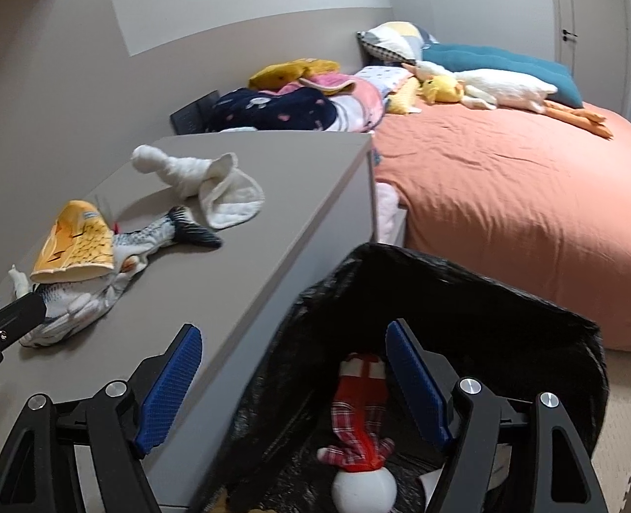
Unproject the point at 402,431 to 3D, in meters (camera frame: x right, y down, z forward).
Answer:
(0.126, 0.246, 0.361)

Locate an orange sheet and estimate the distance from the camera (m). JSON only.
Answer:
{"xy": [529, 214], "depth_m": 0.643}

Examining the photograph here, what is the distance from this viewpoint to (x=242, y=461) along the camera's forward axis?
0.772 feet

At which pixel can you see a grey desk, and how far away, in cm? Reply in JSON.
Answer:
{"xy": [294, 194], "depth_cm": 31.6}

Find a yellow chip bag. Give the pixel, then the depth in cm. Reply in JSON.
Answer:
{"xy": [75, 241], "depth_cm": 22.1}

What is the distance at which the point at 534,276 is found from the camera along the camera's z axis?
670mm

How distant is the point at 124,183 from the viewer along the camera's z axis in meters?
0.453

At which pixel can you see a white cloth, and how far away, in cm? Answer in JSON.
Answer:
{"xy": [205, 184], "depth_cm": 31.7}

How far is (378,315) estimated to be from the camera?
360 mm

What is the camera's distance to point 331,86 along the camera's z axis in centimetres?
76.9

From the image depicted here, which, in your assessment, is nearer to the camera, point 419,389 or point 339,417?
point 419,389

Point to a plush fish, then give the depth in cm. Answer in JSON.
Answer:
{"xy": [156, 233], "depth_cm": 27.0}

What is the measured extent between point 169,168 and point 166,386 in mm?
309

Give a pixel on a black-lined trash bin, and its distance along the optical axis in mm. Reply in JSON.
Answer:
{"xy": [465, 307], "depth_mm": 296}

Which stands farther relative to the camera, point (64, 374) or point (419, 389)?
point (64, 374)

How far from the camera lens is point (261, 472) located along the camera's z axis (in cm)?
30.2

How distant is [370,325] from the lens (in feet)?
1.234

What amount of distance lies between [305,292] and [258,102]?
1.575ft

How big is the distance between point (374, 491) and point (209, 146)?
57.7cm

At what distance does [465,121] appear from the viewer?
1.020 meters

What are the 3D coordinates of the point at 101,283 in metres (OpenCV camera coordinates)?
(-0.195, 0.026, 0.225)

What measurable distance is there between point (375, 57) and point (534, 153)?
1.227 m

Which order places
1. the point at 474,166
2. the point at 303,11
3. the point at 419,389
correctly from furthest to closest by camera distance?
the point at 303,11 → the point at 474,166 → the point at 419,389
